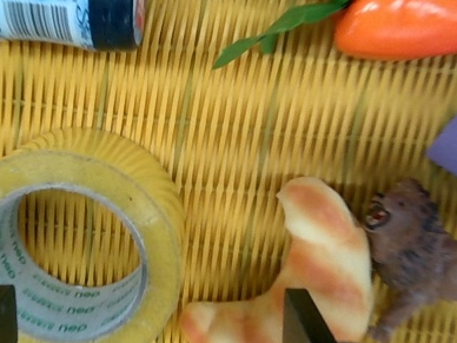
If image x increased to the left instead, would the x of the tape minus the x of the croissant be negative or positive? positive
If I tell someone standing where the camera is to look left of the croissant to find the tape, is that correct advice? yes
